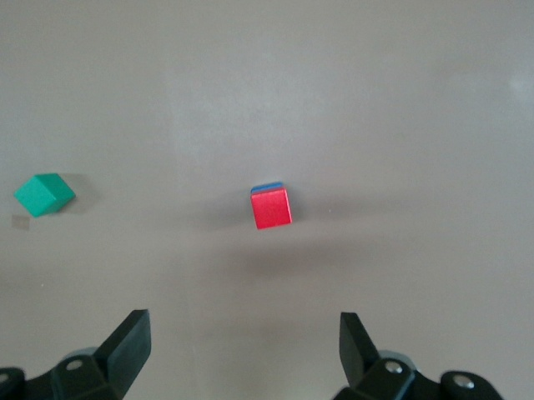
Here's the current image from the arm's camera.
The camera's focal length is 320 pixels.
(1) In terms of real-world dimensions, which object is larger, the red block at pixel (271, 207) or the green block at pixel (44, 194)?
Solution: green block
(2) Versus the red block at pixel (271, 207), is the green block at pixel (44, 194) further right or further left in the image?
Solution: left
